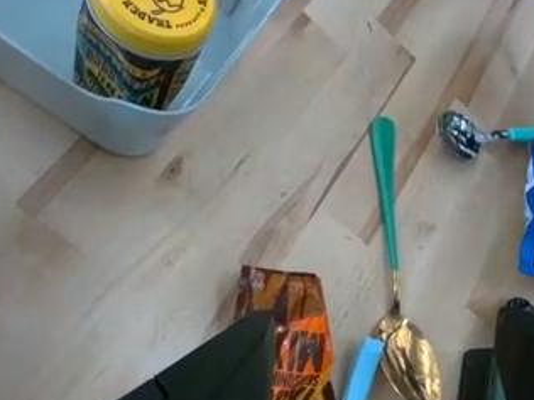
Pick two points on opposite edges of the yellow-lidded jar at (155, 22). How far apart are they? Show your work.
Real span: about 4.8 cm
Opposite edges: (82, 4), (207, 36)
Span in the image = sqrt((207 - 82)^2 + (36 - 4)^2) = 129 px
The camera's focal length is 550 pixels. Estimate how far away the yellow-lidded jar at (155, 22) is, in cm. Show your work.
Distance from the camera = focal length * real span / span in the image = 550 * 4.8 / 129 = 20.5 cm
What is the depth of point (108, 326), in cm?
28.2
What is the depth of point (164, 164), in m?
0.314
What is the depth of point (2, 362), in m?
0.256
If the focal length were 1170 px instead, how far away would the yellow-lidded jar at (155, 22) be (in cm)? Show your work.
Distance from the camera = focal length * real span / span in the image = 1170 * 4.8 / 129 = 43.5 cm
